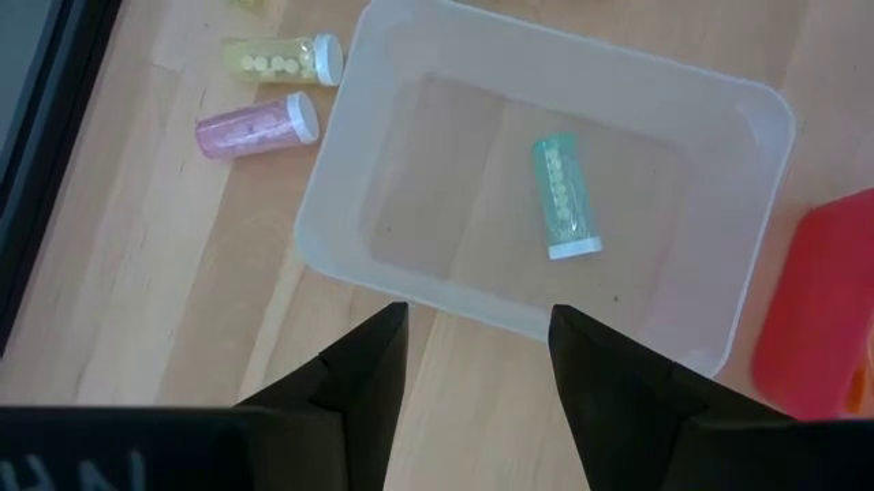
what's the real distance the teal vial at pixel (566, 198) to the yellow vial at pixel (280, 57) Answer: The direct distance between the teal vial at pixel (566, 198) and the yellow vial at pixel (280, 57) works out to 0.17 m.
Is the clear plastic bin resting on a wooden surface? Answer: Yes, it is
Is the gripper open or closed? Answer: It is open
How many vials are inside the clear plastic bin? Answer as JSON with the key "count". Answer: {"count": 1}
